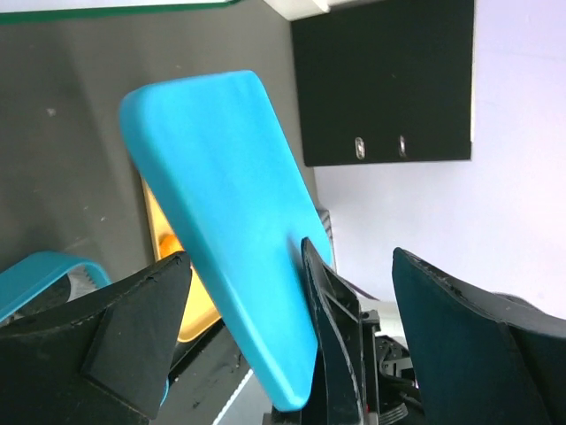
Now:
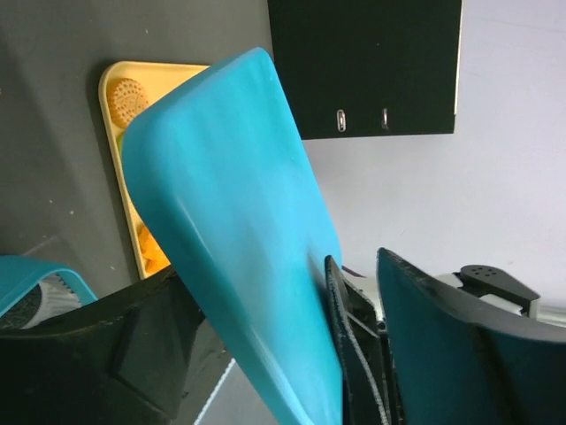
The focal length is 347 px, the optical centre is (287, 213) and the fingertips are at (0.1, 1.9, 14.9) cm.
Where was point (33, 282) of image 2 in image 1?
[61, 271]
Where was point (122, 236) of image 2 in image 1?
[144, 242]
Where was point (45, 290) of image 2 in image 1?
[74, 286]
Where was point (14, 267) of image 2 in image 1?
[46, 261]
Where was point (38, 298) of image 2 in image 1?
[67, 292]
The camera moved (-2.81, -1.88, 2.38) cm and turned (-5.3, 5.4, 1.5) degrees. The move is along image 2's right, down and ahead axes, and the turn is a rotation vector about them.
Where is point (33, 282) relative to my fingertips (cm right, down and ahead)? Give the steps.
Match in image 1: (61, 271)
Lens distortion: small
With the camera's turn undone = (61, 271) rotated by (5.3, -5.4, -1.5) degrees = (16, 248)
Parallax in y = 248 - 282 = -34 px
Pixels from centre = 248 - 213 = 35 px
Depth = (focal length * move down - pixels from centre * move ahead) / parallax = (347 * (-1.88) - 35 * 2.38) / (-34) = (-652.36 - 83.3) / (-34) = -735.66 / (-34) = 21.6 cm
Right of the camera ≈ -16.1 cm
Down from the camera ≈ 4.4 cm
Offset = (right, down, depth) - fingertips = (-16.1, 4.4, 21.6) - (0.1, 1.9, 14.9) = (-16.2, 2.5, 6.7) cm
Between the fingers? no
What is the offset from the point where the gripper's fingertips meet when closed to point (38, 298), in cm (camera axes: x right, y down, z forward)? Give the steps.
Match in image 1: (67, 292)
Lens distortion: small
With the camera's turn undone = (67, 292) rotated by (5.3, -5.4, -1.5) degrees = (25, 269)
Parallax in y = 269 - 298 = -29 px
Pixels from centre = 269 - 213 = 56 px
Depth = (focal length * move down - pixels from centre * move ahead) / parallax = (347 * (-1.88) - 56 * 2.38) / (-29) = (-652.36 - 133.28) / (-29) = -785.64 / (-29) = 27.1 cm
Right of the camera ≈ -19.8 cm
Down from the camera ≈ 6.8 cm
Offset = (right, down, depth) - fingertips = (-19.8, 6.8, 27.1) - (0.1, 1.9, 14.9) = (-19.9, 4.9, 12.2) cm
Between the fingers? no
